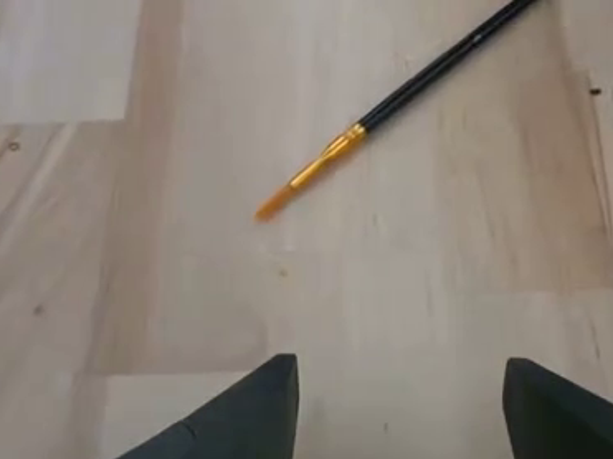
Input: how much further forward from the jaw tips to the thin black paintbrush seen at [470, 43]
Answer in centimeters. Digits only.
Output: 9.0
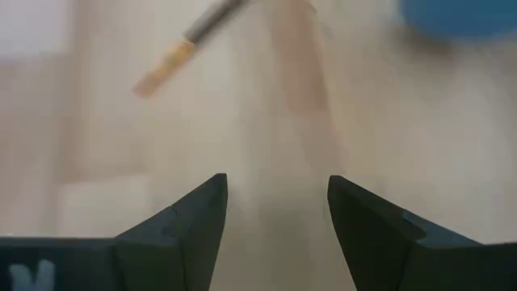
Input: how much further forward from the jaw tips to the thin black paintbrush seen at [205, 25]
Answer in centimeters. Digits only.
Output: 7.2
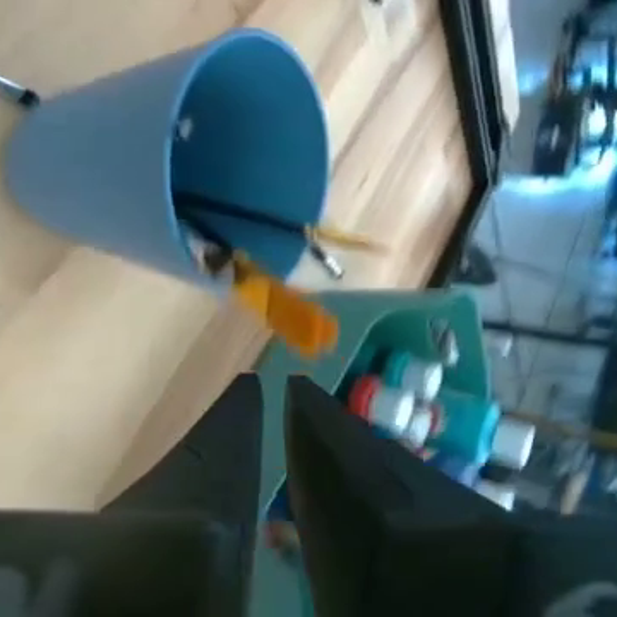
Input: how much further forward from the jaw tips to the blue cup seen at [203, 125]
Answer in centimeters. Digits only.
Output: 13.5
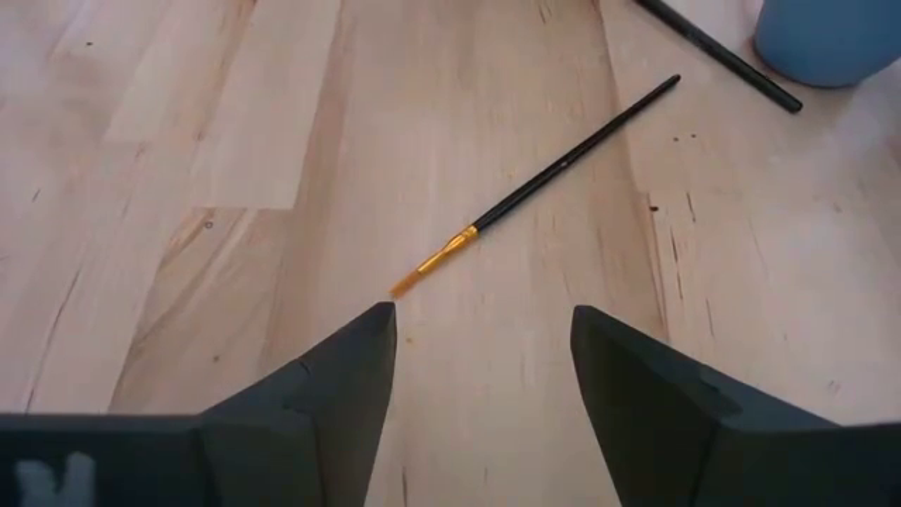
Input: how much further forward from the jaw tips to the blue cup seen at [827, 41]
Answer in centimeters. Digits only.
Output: 12.2
